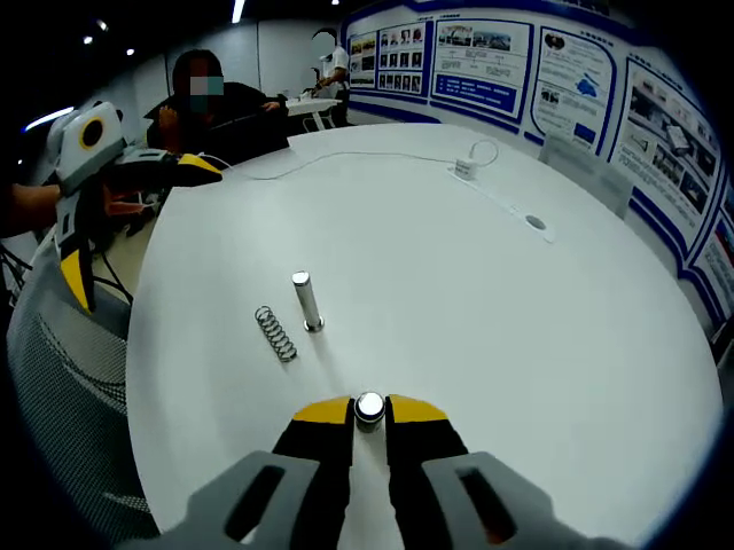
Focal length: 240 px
<question>Tell me the distance between the camera and the upright pin at (306, 300).
a: 1.7 cm b: 16.3 cm c: 3.6 cm d: 7.6 cm</question>
<answer>b: 16.3 cm</answer>
<question>Tell me the distance between the camera and pixel (341, 409).
a: 6.0 cm b: 8.8 cm c: 4.1 cm d: 2.8 cm</question>
<answer>b: 8.8 cm</answer>
<question>Tell me the distance between the camera and the spring at (276, 332).
a: 3.7 cm b: 17.8 cm c: 8.2 cm</question>
<answer>b: 17.8 cm</answer>
<question>Tell me the distance between the camera and pixel (313, 181).
a: 24.8 cm b: 38.4 cm c: 59.5 cm d: 92.1 cm</question>
<answer>b: 38.4 cm</answer>
<question>Tell me the distance between the camera and pixel (432, 336).
a: 45.7 cm b: 12.4 cm c: 29.6 cm d: 19.1 cm</question>
<answer>d: 19.1 cm</answer>
